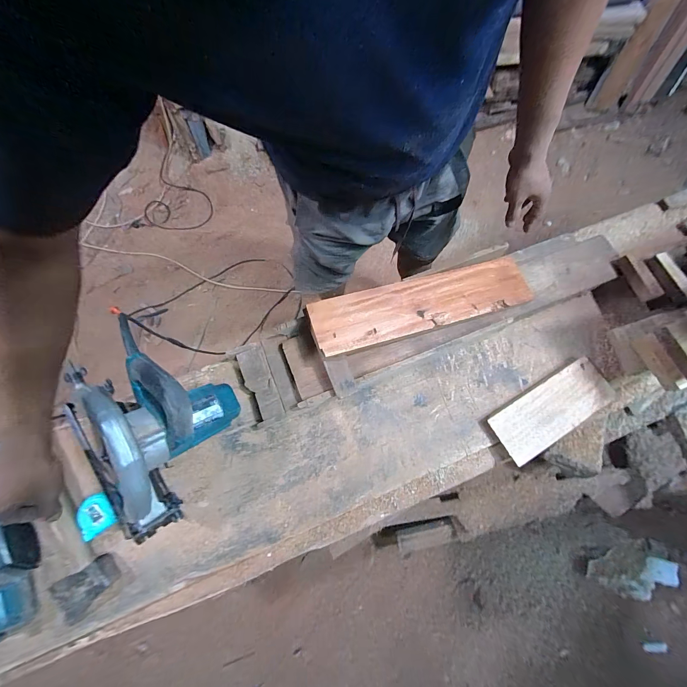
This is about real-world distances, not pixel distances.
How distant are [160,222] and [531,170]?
162.8 centimetres

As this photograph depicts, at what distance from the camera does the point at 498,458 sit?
663mm

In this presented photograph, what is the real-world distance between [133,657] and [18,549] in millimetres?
1141

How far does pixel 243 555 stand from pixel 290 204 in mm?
652

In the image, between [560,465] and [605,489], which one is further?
[605,489]

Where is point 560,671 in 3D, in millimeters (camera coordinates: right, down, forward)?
(883, 1337, 1268)

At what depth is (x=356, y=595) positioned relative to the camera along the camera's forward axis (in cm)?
133.3

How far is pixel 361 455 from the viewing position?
634 mm

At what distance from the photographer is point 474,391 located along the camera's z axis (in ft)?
2.218

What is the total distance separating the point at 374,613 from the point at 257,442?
1.217 meters

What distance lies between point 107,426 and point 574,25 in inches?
30.36

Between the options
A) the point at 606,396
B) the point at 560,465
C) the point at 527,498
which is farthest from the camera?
the point at 527,498

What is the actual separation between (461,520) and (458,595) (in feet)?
1.913

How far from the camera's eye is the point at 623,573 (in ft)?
4.455

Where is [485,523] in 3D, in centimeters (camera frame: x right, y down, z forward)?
(47.7, 60.7, 105.1)

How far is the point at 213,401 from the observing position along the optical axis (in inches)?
22.02

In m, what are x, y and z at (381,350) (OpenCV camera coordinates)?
(0.075, 0.014, 0.611)

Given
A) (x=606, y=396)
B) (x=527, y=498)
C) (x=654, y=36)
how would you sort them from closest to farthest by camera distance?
(x=606, y=396) → (x=527, y=498) → (x=654, y=36)

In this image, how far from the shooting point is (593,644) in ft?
4.273

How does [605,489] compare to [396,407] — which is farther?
[605,489]

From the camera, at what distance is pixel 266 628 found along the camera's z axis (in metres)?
1.261

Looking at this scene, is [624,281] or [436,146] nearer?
[436,146]

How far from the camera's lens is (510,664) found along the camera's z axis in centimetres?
127.3
